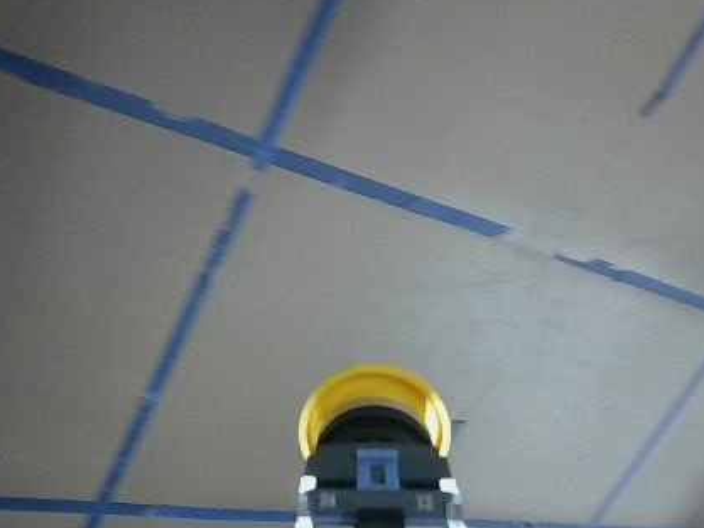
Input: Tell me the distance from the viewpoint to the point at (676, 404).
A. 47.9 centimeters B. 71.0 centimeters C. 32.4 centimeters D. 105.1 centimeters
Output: B. 71.0 centimeters
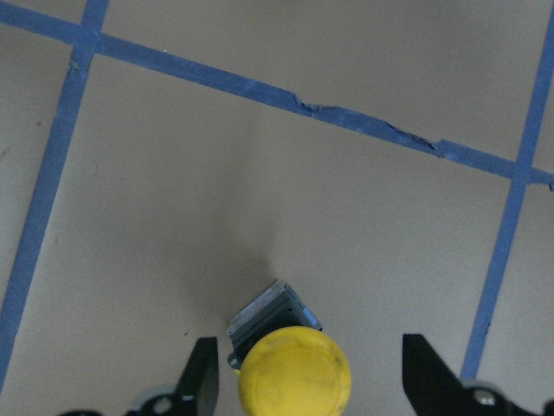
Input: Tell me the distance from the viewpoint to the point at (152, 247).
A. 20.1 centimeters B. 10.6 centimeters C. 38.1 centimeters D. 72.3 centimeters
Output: A. 20.1 centimeters
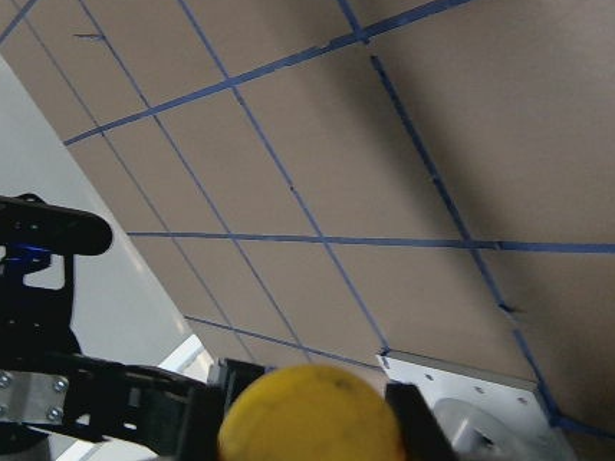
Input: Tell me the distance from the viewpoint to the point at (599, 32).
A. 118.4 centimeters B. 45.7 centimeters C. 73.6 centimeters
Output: B. 45.7 centimeters
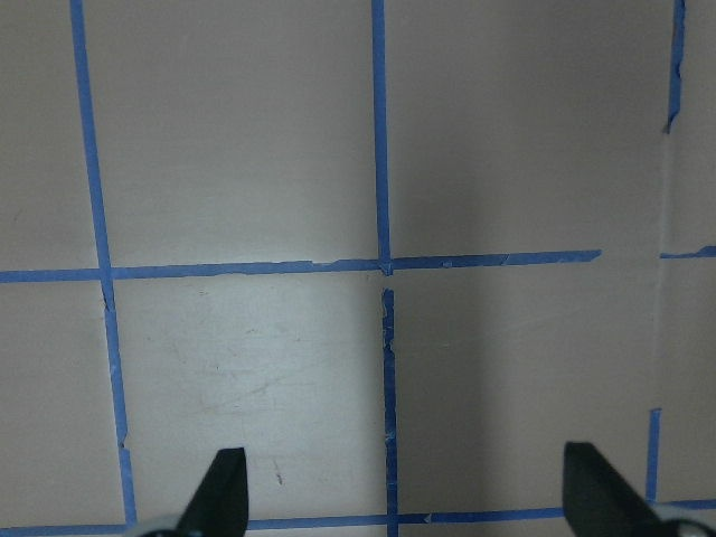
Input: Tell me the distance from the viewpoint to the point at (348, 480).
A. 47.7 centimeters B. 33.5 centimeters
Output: A. 47.7 centimeters
